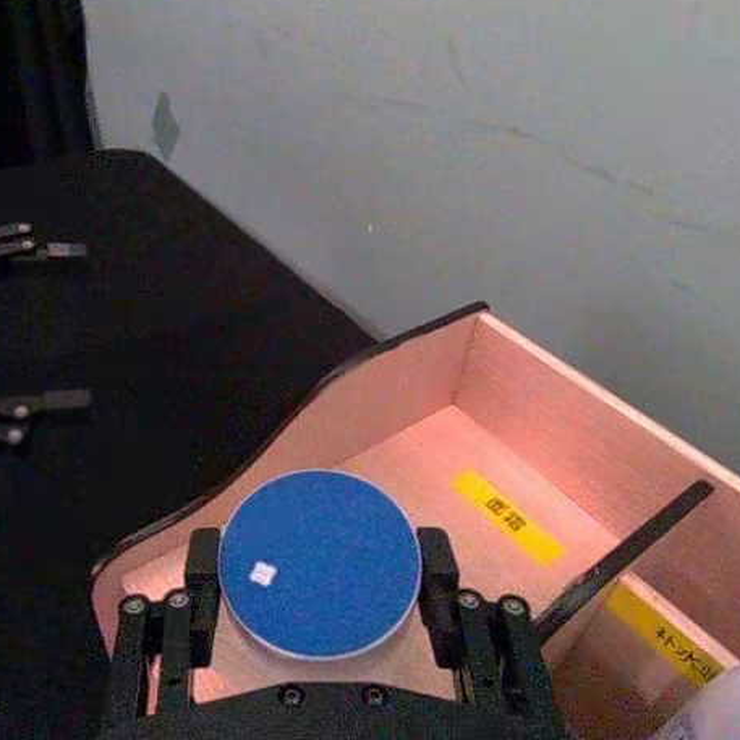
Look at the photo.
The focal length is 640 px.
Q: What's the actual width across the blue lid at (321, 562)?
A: Around 4.7 centimeters.
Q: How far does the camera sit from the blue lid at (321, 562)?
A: Around 14.8 centimeters.
